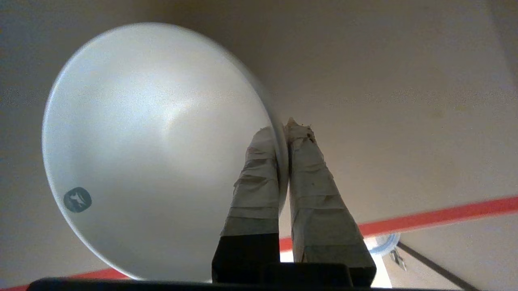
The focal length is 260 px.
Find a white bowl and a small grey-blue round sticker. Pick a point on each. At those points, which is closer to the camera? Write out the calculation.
White bowl: pixel (157, 111), depth ≈ 15.8 cm
Small grey-blue round sticker: pixel (76, 199), depth ≈ 13.2 cm
Depths: 13.2 < 15.8
Closer to the camera: small grey-blue round sticker
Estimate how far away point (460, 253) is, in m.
0.272
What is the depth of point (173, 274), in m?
0.133
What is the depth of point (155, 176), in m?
0.163
